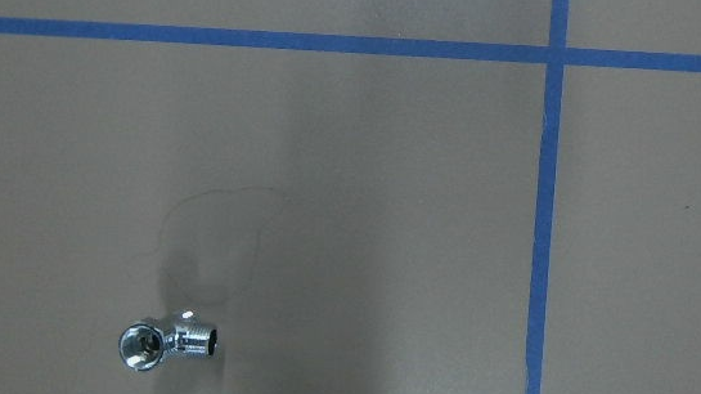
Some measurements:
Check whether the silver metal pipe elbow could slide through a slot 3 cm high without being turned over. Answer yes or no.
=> no
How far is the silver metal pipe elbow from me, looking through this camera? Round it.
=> Somewhere near 32 cm.
